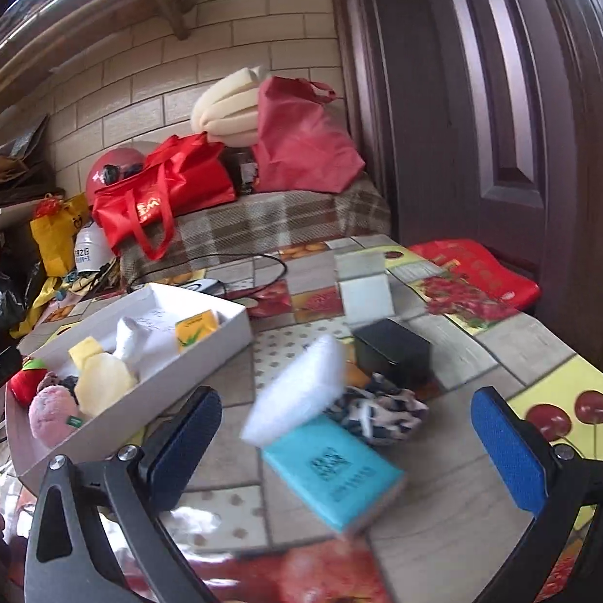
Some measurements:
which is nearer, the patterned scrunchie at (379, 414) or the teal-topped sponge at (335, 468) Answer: the teal-topped sponge
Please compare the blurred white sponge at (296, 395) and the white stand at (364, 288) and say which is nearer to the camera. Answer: the blurred white sponge
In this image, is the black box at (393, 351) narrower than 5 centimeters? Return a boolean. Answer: false
